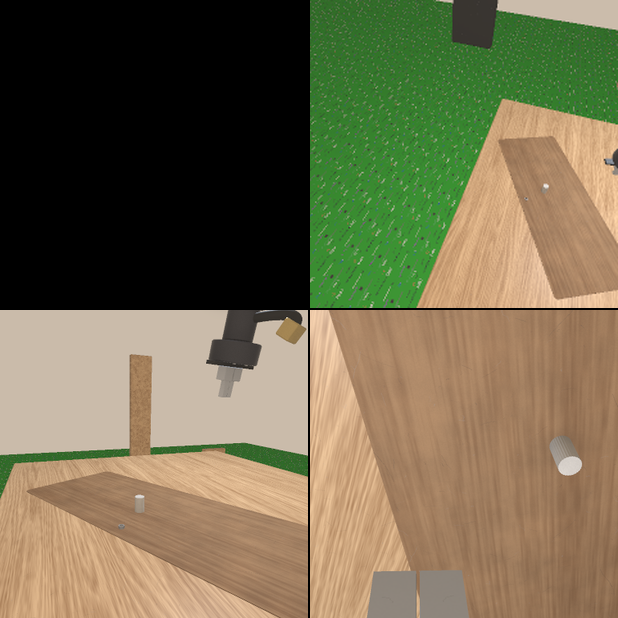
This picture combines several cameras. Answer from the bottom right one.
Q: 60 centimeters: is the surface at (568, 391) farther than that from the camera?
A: No
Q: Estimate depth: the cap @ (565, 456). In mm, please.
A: 336 millimeters
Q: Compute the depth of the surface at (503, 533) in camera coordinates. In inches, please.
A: 16.6 inches
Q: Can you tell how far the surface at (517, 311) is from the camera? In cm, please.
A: 29.7 centimeters
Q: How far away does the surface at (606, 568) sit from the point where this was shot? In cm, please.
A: 46.0 centimeters
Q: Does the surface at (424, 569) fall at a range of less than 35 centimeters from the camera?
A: No
